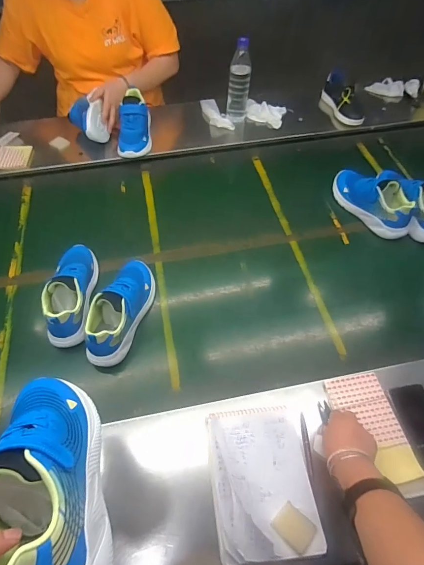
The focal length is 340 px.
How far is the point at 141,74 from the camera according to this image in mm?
1101

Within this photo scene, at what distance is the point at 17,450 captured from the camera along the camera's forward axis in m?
0.28

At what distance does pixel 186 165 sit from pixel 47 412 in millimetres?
864

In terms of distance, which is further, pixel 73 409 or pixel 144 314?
pixel 144 314

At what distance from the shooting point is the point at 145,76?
1115 mm

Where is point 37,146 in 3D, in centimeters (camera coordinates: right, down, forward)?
(-53.3, -41.6, 103.5)

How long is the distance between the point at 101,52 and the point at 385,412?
3.934ft

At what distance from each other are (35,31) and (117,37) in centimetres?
24.6

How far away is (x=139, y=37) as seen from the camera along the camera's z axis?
3.408 ft

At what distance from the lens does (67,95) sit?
1.19m

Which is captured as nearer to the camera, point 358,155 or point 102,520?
point 102,520

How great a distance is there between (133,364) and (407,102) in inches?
50.22

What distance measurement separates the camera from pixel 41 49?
1.05 m

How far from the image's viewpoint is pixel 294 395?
0.62m

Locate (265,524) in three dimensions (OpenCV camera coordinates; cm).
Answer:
(7.7, 35.7, 49.9)

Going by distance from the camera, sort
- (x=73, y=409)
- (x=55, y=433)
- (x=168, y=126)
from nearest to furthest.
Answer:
(x=55, y=433), (x=73, y=409), (x=168, y=126)

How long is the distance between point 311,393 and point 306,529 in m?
0.21

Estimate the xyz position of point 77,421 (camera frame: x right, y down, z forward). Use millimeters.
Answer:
(-147, 151, 363)

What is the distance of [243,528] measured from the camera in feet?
1.56

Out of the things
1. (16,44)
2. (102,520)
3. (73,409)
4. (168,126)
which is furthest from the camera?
(168,126)

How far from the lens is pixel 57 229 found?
0.93 meters

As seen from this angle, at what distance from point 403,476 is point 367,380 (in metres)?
0.16

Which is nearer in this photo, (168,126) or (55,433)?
(55,433)
